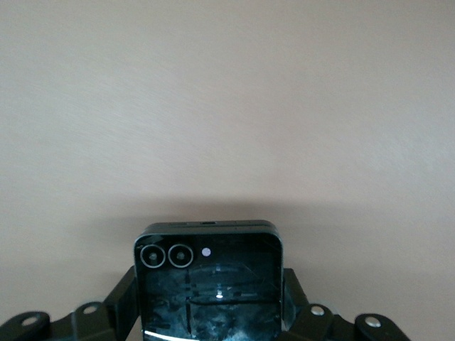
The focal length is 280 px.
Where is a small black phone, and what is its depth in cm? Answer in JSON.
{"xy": [209, 276], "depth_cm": 12.9}
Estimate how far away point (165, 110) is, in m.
0.187
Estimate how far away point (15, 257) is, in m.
0.178
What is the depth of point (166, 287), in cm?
12.9
